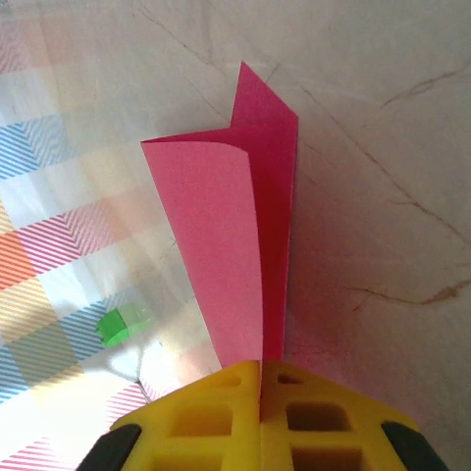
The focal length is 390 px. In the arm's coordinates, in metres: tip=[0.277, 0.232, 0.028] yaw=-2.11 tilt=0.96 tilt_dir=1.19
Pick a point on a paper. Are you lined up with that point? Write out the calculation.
Paper: pixel (224, 181)
Spot straight below the gripper: (317, 345)
Gap right in the picture ≈ -0.032 m
Gap up in the picture ≈ 0.037 m
Picture right, in the arm's axes = (cos(yaw), sin(yaw)) = (cos(-2.11), sin(-2.11)) = (-0.513, -0.858)
Picture up, in the arm's axes = (-sin(yaw), cos(yaw)) = (0.858, -0.513)
Move = gap right × picture right + gap up × picture up = -0.032 × (-0.513, -0.858) + 0.037 × (0.858, -0.513) = (0.048, 0.008) m
Target = tip + move = (0.277, 0.232) + (0.048, 0.008) = (0.325, 0.240) m
Distance to move = √(0.048² + 0.008²) = 0.049 m
Lined up (within 0.02 m)? 0.049 ≥ 0.02, so no
